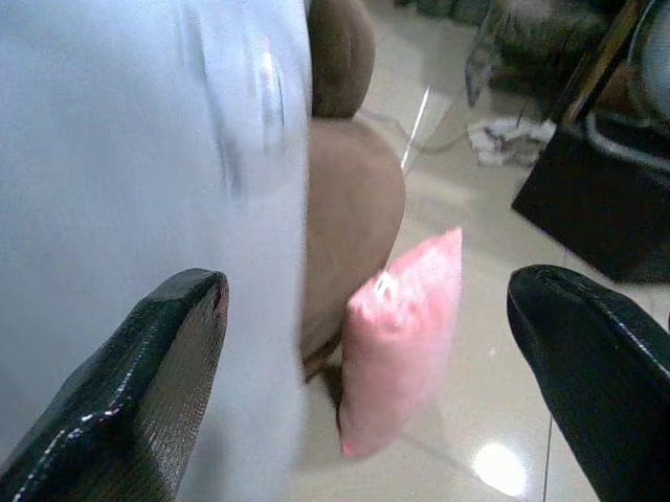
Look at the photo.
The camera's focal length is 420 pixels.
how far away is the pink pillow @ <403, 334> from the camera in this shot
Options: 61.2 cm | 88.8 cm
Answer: 61.2 cm
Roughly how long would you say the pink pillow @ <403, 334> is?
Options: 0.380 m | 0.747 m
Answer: 0.380 m
